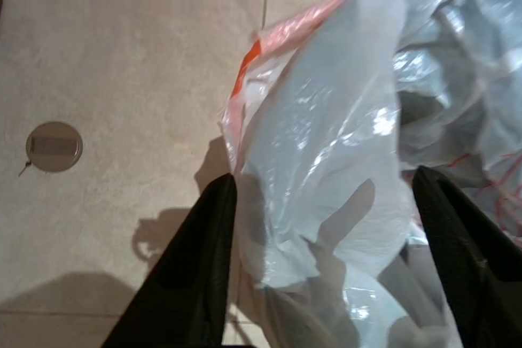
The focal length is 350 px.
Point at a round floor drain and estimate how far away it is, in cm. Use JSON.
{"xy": [53, 146], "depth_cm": 39.7}
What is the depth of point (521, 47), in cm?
16.9
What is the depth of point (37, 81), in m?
0.405
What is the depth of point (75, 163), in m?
0.399
